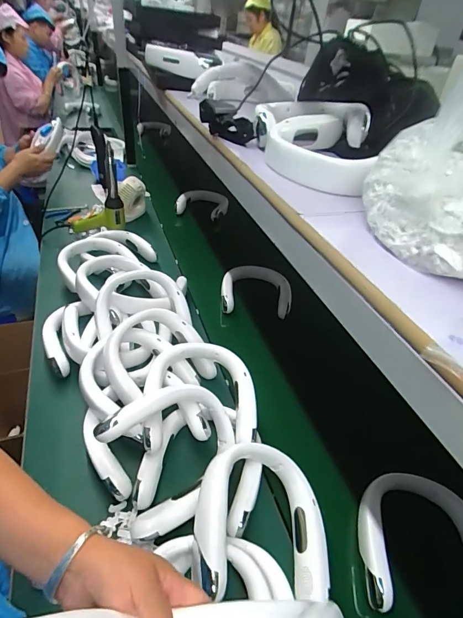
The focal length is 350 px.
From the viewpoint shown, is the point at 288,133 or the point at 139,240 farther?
the point at 139,240

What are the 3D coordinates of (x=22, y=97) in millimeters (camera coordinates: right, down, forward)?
(-1179, -1195, 1962)

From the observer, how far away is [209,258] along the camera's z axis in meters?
1.35

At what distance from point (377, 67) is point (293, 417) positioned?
0.73 metres

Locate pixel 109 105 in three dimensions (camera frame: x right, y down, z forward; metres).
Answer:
(-0.825, -1.375, 2.357)

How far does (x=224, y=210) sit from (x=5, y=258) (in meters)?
0.85

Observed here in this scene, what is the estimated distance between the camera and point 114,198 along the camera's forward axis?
105.7 cm

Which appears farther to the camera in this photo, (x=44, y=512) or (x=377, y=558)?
(x=377, y=558)

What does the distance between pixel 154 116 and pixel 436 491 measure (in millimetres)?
2168

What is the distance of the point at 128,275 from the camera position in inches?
30.89

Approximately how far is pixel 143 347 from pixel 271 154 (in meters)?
0.45

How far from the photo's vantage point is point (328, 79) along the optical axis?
713 mm

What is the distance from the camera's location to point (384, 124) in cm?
59.3

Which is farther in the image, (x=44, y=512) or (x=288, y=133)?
(x=288, y=133)

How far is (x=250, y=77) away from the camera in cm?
80.4

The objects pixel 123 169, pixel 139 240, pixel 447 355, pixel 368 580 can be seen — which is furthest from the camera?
pixel 123 169

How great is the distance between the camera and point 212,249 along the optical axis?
52.69 inches

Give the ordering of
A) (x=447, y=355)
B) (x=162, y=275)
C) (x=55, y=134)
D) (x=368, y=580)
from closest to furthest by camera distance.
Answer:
(x=447, y=355), (x=368, y=580), (x=162, y=275), (x=55, y=134)

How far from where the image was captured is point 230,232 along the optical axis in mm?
1277

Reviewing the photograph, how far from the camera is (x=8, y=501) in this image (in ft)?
1.05

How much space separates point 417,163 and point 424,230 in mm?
80

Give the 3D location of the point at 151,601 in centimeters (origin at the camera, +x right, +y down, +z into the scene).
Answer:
(-6.5, 23.7, 28.2)

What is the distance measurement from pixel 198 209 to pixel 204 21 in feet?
2.08
